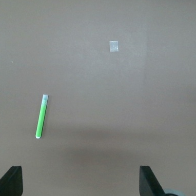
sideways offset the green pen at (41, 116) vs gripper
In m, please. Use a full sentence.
The left/right displacement of the green pen at (41, 116) relative to the tool tip is 0.140 m left.
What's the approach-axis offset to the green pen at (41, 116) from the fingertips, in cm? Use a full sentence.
In the pointing direction, the distance still to close between the jaws and the green pen at (41, 116) is 40.6 cm.
